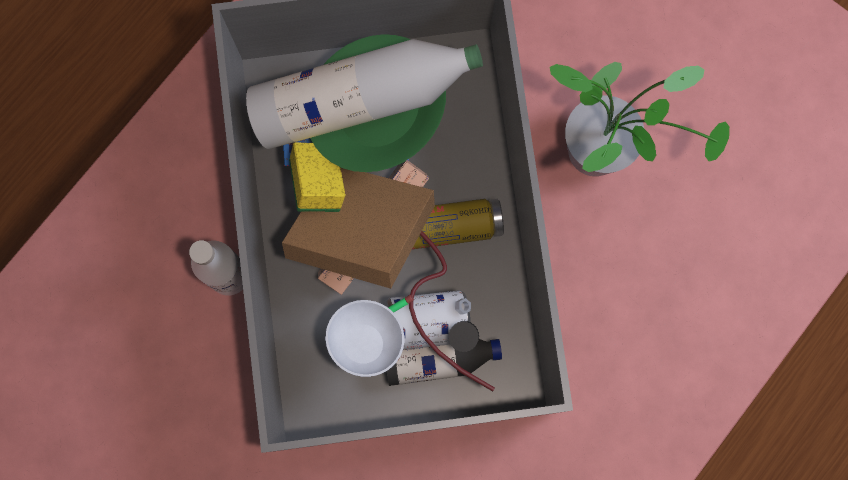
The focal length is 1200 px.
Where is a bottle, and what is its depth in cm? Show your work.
Position in the image: (217, 266)
Edges: (193, 270), (240, 265)
Apparent size = sqrt((240 - 193)**2 + (270 - 265)**2) = 47 px
Real size ~ 6.5 cm
Distance = focal length * real size / apparent size = 1200 * 6.5 / 47 = 166.0 cm
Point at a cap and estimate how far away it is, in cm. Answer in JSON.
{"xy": [463, 336], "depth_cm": 162.8}
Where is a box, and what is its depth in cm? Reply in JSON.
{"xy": [363, 229], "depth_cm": 160.9}
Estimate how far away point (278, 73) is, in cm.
182.6
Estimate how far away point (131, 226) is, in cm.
179.0
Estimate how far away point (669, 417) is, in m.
1.75
